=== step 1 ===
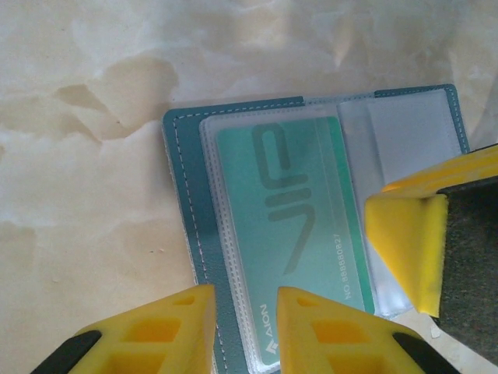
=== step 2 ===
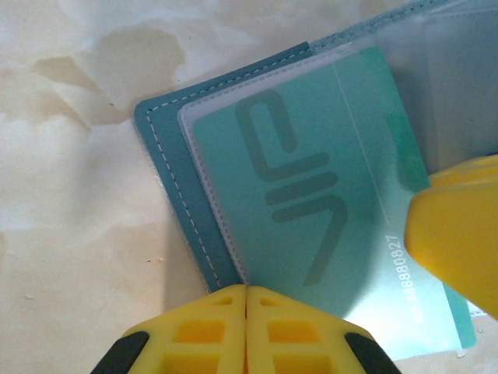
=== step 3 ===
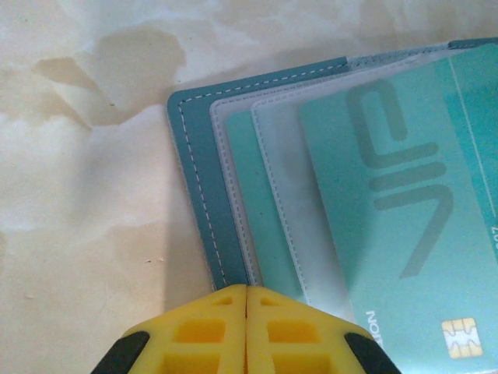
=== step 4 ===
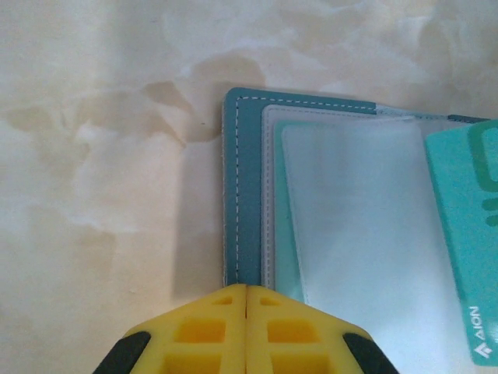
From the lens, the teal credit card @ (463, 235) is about 11cm away.
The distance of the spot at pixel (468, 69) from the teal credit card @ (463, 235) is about 9cm.
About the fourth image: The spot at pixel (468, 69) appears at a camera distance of 14cm.
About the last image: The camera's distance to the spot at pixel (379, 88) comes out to 12cm.
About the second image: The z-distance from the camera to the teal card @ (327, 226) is 9cm.
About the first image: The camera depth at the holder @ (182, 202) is 10cm.
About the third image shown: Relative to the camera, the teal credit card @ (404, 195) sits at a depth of 8cm.
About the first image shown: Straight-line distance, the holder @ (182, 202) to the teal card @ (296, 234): 4cm.
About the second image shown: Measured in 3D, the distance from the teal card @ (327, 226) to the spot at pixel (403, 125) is 3cm.
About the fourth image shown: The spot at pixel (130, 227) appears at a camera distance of 9cm.
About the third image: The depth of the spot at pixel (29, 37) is 8cm.
